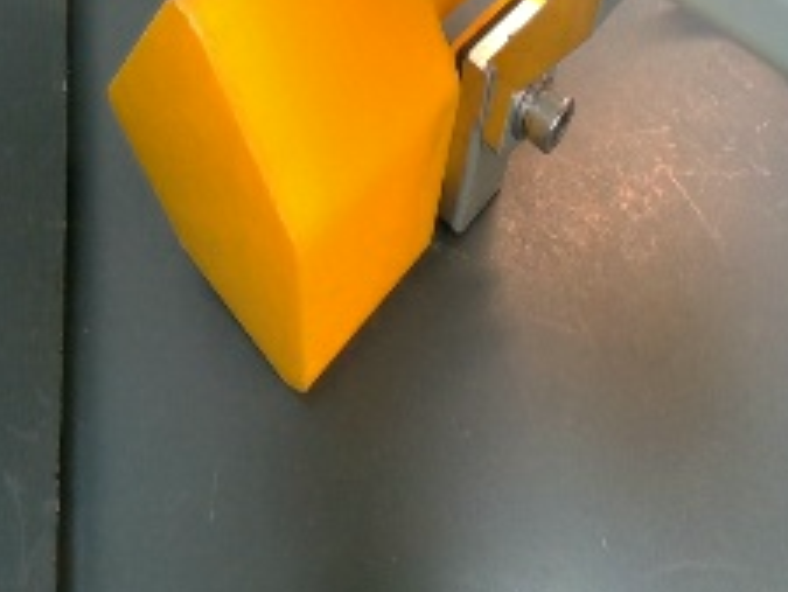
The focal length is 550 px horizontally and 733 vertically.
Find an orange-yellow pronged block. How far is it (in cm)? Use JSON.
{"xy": [288, 110], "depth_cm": 9.4}
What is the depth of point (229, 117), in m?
0.091
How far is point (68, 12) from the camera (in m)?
0.180
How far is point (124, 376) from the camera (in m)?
0.125
